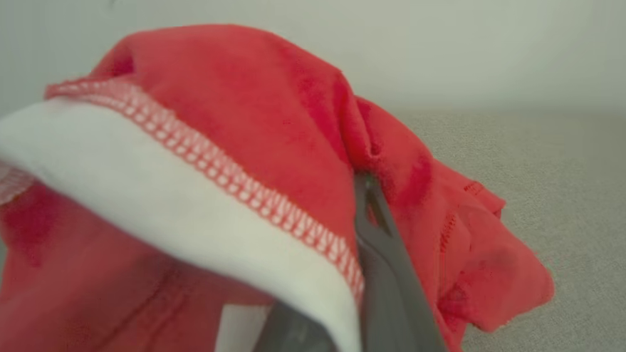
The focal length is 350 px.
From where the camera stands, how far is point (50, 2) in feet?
1.061

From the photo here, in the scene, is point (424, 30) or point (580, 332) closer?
point (580, 332)

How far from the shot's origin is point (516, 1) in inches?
14.92

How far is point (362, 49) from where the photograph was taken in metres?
0.404

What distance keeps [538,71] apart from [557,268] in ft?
1.262

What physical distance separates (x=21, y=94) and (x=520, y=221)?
19.00 inches

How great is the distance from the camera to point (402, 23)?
38.6 cm

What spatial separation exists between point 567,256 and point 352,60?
307 millimetres

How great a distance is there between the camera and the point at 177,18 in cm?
35.0

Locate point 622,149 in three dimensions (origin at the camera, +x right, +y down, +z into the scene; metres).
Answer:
(0.346, -0.030, 0.338)

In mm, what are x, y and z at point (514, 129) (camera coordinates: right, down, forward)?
(200, -47, 321)

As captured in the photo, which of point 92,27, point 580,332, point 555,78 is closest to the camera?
point 580,332

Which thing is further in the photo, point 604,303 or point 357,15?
point 357,15

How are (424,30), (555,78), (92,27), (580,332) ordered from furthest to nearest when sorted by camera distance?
(555,78) > (424,30) > (92,27) > (580,332)

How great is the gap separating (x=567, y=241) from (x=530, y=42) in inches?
12.97

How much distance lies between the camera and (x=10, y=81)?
1.225ft

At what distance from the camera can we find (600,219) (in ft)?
0.790

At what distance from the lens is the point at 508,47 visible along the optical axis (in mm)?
428

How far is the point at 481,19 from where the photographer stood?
39.2 cm

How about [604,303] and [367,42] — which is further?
[367,42]

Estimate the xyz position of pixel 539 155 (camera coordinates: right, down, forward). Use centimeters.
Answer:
(20.5, -1.9, 28.9)

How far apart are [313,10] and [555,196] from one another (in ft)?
0.950

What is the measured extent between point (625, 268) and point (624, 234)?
0.039 metres
